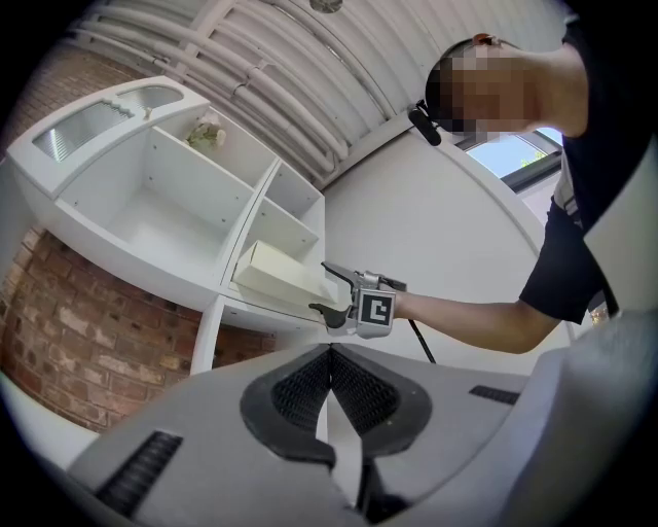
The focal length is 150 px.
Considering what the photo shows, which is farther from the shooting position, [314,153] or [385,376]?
[314,153]

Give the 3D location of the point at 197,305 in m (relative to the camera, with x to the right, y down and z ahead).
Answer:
(-0.364, 0.113, 0.334)

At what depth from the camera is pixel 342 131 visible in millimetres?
1314

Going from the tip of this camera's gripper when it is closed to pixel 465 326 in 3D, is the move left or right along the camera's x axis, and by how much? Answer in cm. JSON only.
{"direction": "right", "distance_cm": 21.3}

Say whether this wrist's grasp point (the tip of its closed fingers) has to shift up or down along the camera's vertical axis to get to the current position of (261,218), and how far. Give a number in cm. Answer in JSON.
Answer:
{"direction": "up", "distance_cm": 21.5}

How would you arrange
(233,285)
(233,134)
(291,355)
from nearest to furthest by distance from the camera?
(291,355) → (233,285) → (233,134)

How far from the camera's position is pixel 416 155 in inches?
37.71

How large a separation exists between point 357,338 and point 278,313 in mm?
495

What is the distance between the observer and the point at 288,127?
94.6 cm

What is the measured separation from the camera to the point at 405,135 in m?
1.166

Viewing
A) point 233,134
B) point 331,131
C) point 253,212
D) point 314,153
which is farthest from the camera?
point 331,131

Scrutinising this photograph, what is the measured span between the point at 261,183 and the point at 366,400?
59.8 centimetres

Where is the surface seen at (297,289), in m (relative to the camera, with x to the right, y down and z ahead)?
(-0.077, 0.058, 0.334)

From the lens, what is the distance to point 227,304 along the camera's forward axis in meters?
0.267

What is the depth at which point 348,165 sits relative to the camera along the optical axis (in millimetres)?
1414

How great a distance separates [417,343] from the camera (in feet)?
1.719

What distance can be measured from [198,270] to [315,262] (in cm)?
41.7

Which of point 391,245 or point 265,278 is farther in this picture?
point 391,245

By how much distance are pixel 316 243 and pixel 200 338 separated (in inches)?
19.61

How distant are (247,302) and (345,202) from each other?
3.903 feet

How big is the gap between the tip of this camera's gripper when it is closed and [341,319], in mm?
154

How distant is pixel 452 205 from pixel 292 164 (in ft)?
4.500

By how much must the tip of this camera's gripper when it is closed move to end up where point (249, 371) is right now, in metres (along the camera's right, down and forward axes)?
(-0.049, 0.000, -0.047)

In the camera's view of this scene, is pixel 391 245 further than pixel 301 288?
Yes

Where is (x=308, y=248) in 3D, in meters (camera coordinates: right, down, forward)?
(-0.099, -0.063, 0.644)

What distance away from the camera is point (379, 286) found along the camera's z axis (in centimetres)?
28.1

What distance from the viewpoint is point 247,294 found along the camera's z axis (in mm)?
307
